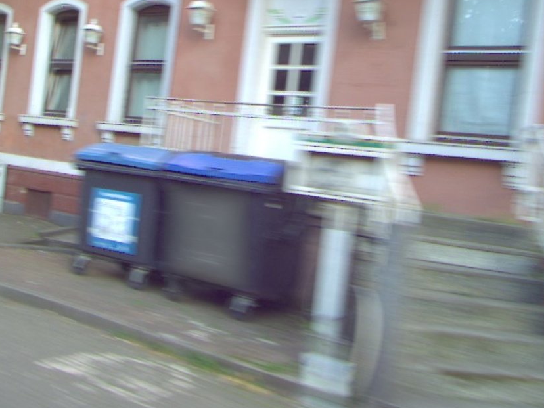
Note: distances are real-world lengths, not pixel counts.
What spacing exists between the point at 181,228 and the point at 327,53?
3.48 meters

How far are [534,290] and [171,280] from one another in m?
3.27

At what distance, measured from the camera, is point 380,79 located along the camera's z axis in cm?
796

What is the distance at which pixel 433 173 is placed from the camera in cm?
758

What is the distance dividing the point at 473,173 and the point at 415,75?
1317 millimetres

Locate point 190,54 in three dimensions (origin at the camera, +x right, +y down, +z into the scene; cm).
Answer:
(-120, -214, 950)

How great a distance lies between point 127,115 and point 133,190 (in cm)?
526

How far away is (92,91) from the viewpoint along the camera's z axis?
38.4ft

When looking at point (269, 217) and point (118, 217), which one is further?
point (118, 217)

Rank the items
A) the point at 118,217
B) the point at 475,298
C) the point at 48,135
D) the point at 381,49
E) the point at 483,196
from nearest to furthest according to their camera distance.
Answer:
the point at 475,298 → the point at 118,217 → the point at 483,196 → the point at 381,49 → the point at 48,135

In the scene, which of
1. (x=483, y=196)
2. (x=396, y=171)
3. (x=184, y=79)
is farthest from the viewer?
(x=184, y=79)

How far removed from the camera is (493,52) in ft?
24.4

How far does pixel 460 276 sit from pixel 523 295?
509 mm

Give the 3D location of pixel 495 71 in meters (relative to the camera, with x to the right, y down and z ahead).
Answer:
(2.54, -1.46, 7.49)

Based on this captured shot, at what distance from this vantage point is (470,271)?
5182 millimetres

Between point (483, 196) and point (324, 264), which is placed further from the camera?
point (483, 196)

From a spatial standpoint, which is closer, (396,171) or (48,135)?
(396,171)

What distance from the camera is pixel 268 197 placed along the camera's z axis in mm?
5521

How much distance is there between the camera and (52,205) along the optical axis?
39.4ft

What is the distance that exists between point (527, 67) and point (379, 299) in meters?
4.11

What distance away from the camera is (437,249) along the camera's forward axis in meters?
5.49

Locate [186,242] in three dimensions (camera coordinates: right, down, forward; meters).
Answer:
(-0.80, 0.34, 6.08)

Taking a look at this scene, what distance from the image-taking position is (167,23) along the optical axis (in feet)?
36.8
